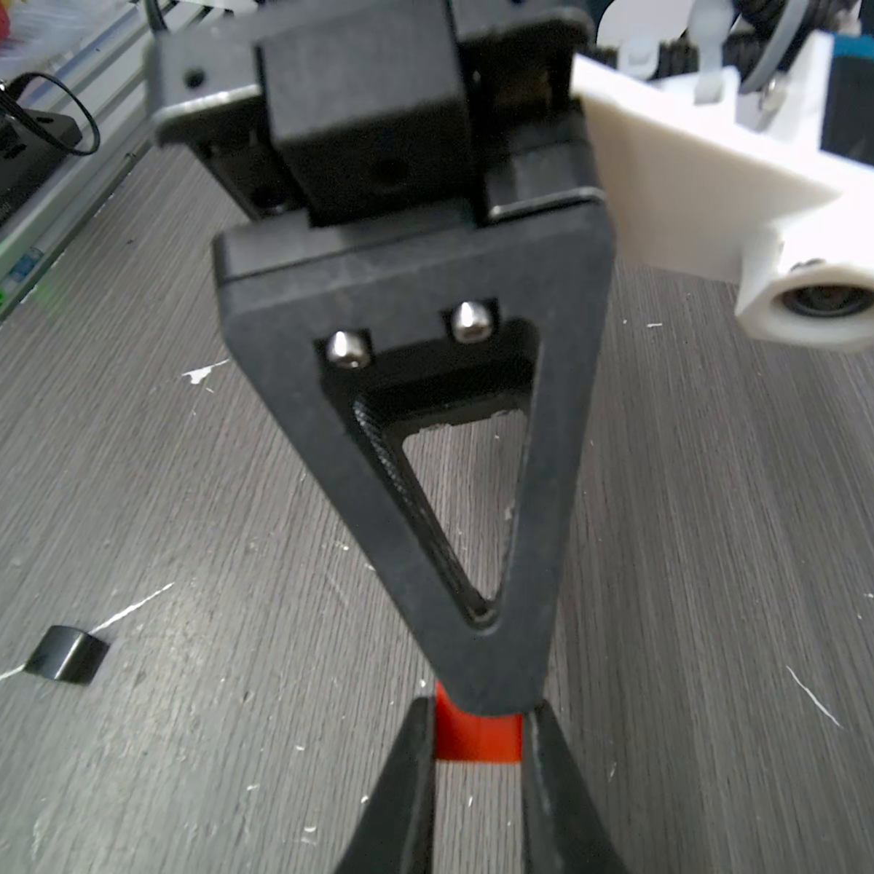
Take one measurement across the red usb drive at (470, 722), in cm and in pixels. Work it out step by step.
Actual span ≈ 1.6 cm
Opposite edges: (436, 722), (522, 723)
Apparent span = sqrt((522 - 436)^2 + (723 - 722)^2) = 86 px
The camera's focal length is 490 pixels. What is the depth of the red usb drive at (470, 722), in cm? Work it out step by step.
Depth = focal length * actual span / apparent span = 490 * 1.6 / 86 = 9.1 cm
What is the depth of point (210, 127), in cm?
6.9
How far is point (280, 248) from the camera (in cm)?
8.1
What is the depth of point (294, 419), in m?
0.082
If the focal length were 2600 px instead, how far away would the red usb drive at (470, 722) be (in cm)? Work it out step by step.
Depth = focal length * actual span / apparent span = 2600 * 1.6 / 86 = 48.4 cm
